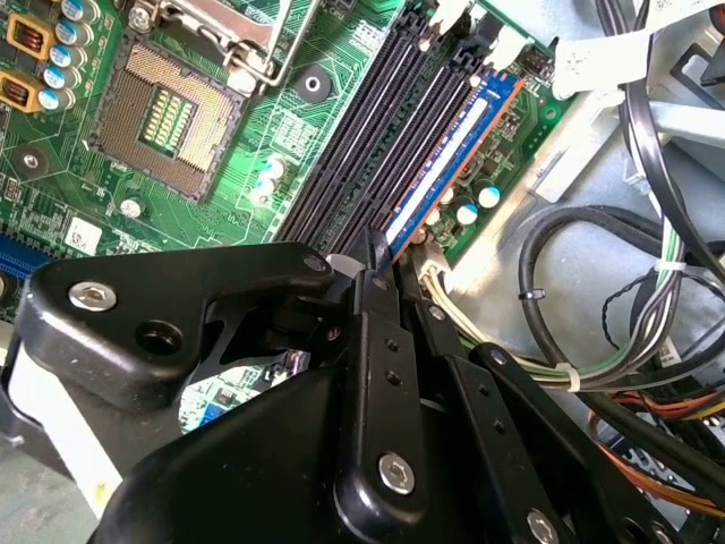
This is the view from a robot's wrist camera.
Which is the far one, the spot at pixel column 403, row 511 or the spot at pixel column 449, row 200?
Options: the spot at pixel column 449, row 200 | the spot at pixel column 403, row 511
the spot at pixel column 449, row 200
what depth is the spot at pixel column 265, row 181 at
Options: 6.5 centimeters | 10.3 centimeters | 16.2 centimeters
16.2 centimeters
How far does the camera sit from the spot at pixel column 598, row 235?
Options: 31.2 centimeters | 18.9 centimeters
18.9 centimeters
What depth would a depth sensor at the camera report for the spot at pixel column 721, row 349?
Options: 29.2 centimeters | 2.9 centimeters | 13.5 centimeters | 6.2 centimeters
13.5 centimeters
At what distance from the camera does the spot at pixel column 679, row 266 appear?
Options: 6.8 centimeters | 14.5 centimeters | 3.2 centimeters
14.5 centimeters
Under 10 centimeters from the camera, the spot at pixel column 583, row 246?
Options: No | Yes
No
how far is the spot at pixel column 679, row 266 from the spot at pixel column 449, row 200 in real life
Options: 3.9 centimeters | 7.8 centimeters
7.8 centimeters
